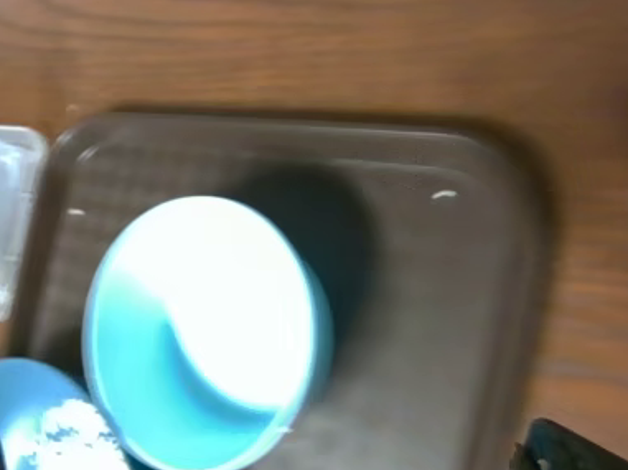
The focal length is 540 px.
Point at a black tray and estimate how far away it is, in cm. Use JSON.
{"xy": [406, 208], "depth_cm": 23.6}
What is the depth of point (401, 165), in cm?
23.9
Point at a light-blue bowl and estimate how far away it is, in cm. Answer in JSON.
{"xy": [208, 340], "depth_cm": 28.1}
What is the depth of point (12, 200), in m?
0.381
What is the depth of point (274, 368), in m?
0.259
